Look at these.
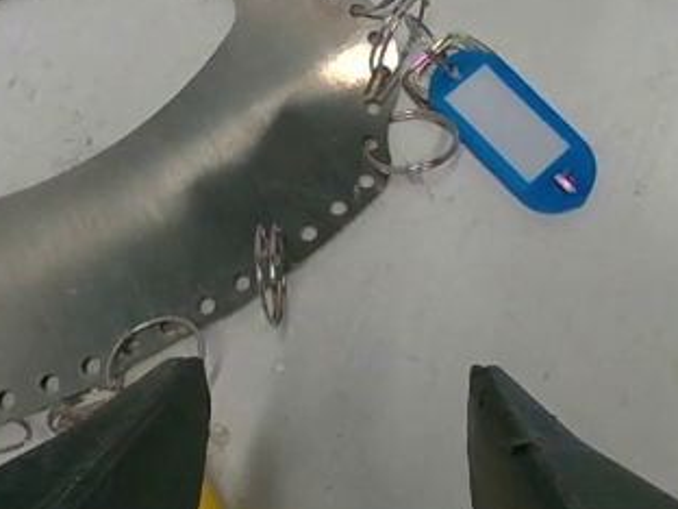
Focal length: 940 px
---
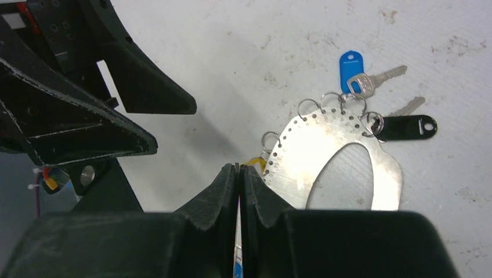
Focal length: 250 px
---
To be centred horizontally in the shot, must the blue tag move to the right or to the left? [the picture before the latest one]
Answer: left
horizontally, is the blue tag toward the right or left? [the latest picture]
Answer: right
